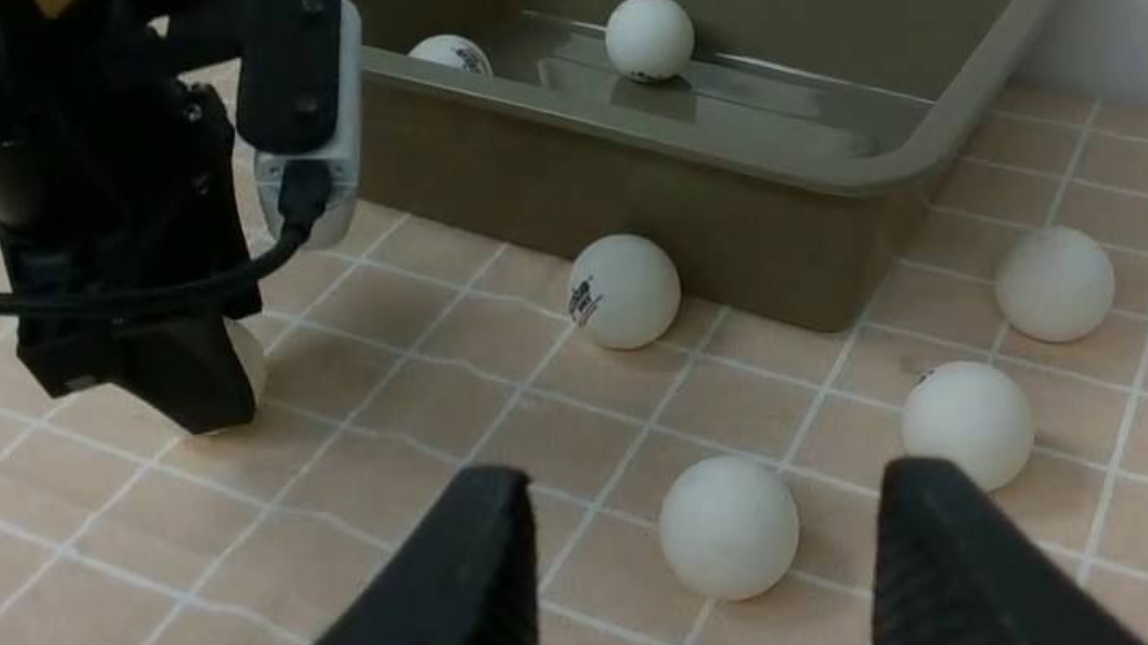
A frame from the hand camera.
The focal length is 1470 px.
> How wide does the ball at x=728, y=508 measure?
1.6 inches.
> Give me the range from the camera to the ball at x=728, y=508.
16.3 inches.
